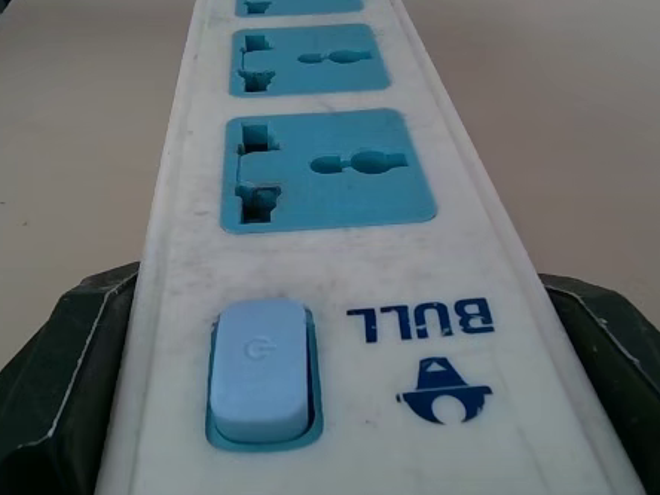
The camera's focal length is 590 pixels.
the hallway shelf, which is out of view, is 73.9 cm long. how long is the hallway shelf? the hallway shelf is 73.9 cm long.
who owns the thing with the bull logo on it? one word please unknown
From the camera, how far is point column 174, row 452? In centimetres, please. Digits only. 6.2
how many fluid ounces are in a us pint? there are 16 us fluid ounces in a us pint.
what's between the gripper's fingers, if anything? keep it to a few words a white power strip with blue sockets
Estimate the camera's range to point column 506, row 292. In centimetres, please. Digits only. 7.7
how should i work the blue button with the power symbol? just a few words press it gently with dry fingers
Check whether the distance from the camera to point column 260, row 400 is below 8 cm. Yep
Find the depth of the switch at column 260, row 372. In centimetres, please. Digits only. 6.5
